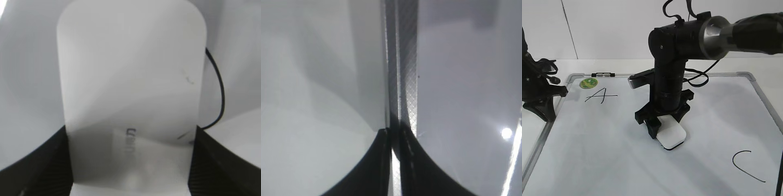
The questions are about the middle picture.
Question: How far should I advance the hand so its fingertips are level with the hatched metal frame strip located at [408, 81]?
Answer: 1.9 cm

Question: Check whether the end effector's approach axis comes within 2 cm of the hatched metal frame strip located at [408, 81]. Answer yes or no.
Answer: no

